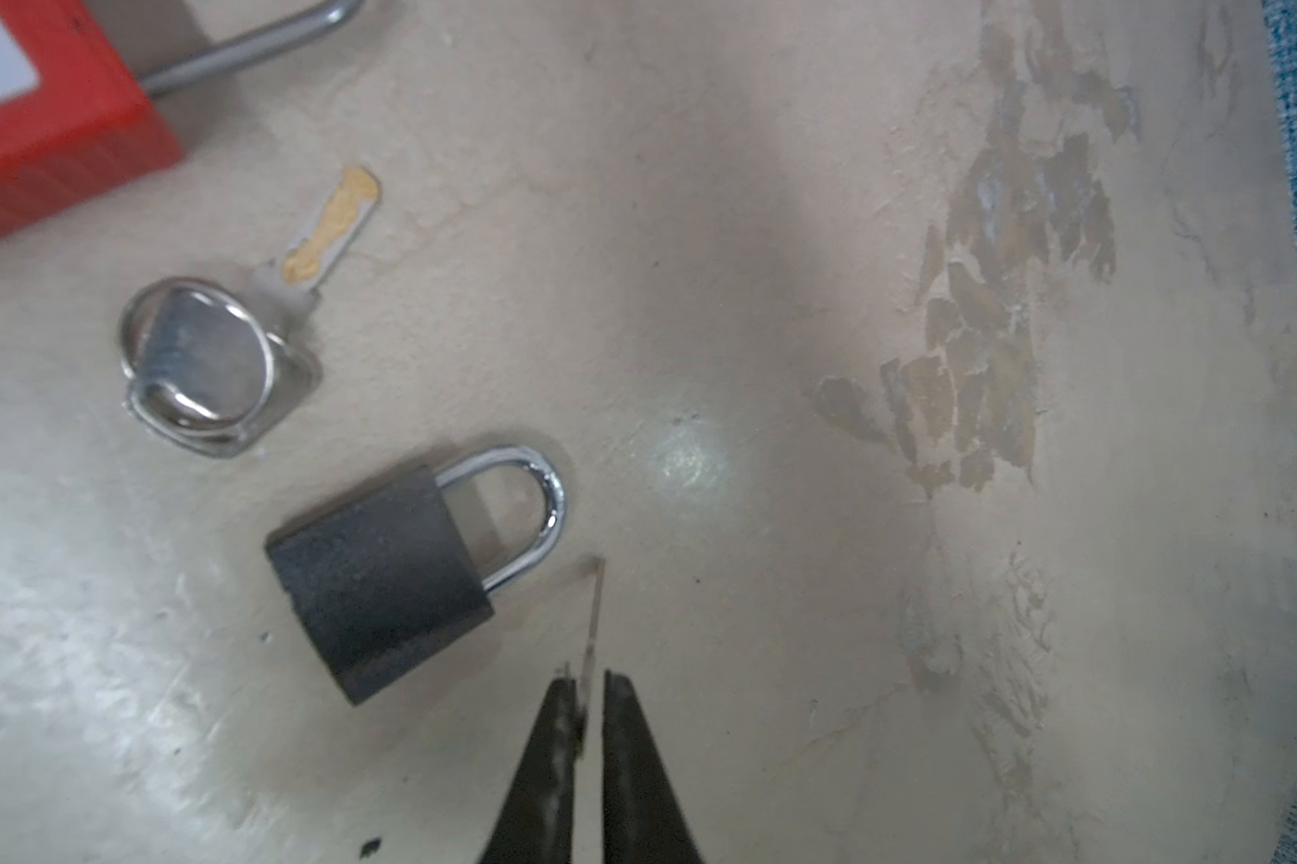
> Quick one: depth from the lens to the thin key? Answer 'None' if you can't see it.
123 mm
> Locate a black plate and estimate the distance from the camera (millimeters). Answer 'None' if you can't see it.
None
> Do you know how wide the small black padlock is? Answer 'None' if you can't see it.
31 mm
